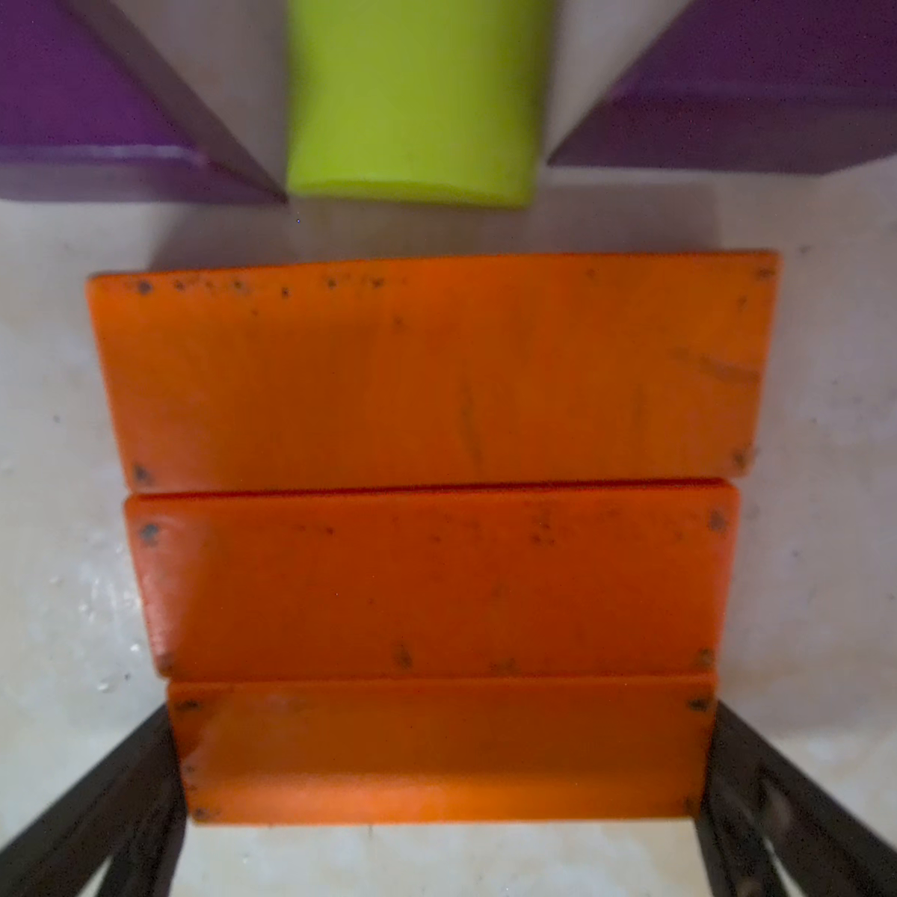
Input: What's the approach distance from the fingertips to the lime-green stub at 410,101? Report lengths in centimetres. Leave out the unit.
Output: 0.7
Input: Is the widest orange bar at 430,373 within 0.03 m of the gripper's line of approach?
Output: No.
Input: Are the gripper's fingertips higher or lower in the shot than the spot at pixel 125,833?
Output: Higher.
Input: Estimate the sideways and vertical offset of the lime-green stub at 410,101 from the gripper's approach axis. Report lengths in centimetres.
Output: 0.3 left / 9.5 up
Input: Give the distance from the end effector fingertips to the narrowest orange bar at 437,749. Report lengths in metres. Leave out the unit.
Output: 0.012
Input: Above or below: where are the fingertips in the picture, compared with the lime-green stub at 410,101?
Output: Below.
